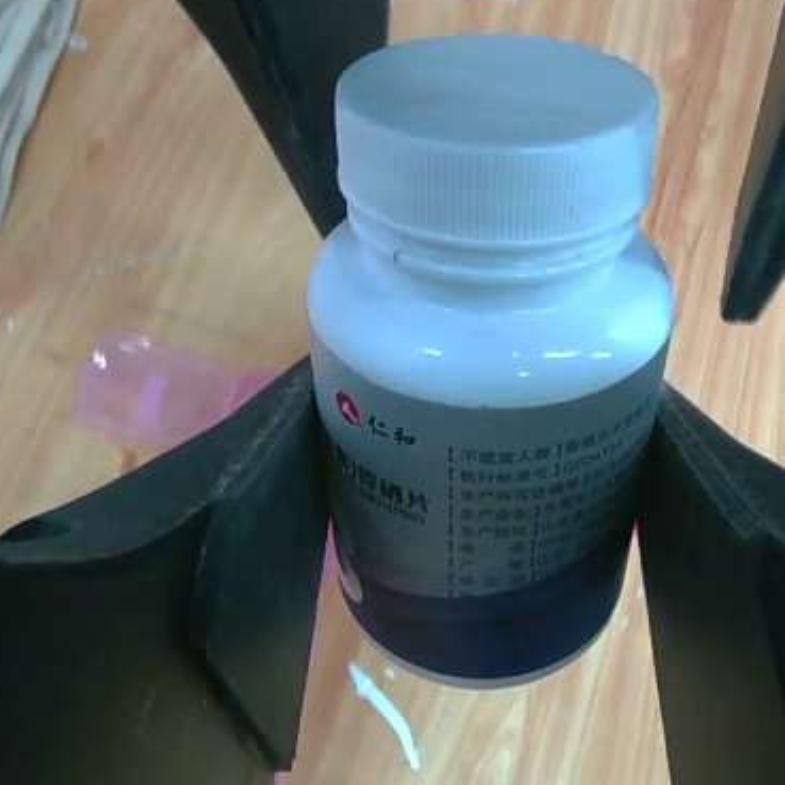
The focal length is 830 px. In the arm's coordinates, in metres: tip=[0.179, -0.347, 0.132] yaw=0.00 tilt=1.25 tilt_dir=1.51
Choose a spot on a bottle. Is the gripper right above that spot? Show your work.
Bottle: at (490, 290)
Spot straight below the gripper: (487, 385)
Gap right in the image ≈ -0.009 m
Gap up in the image ≈ -0.004 m
Image right, in the arm's axes = (cos(yaw), sin(yaw)) = (cos(0.00), sin(0.00)) = (1.000, 0.000)
Image up, in the arm's axes = (-sin(yaw), cos(yaw)) = (0.000, 1.000)
Move = gap right × image right + gap up × image up = -0.009 × (1.000, 0.000) + (-0.004) × (0.000, 1.000) = (-0.009, -0.004) m
Target = tip + move = (0.179, -0.347) + (-0.009, -0.004) = (0.170, -0.351) m
Length of the move = √((-0.009)² + (-0.004)²) = 0.010 m
Lined up (within 0.02 m)? 0.010 < 0.02, so yes
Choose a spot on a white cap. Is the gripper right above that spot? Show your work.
White cap: at (475, 137)
Spot straight below the gripper: (487, 385)
Gap right in the image ≈ -0.012 m
Gap up in the image ≈ 0.008 m
Image right, in the arm's axes = (cos(yaw), sin(yaw)) = (cos(0.00), sin(0.00)) = (1.000, 0.000)
Image up, in the arm's axes = (-sin(yaw), cos(yaw)) = (0.000, 1.000)
Move = gap right × image right + gap up × image up = -0.012 × (1.000, 0.000) + 0.008 × (0.000, 1.000) = (-0.012, 0.008) m
Target = tip + move = (0.179, -0.347) + (-0.012, 0.008) = (0.167, -0.339) m
Length of the move = √((-0.012)² + 0.008²) = 0.014 m
Lined up (within 0.02 m)? 0.014 < 0.02, so yes
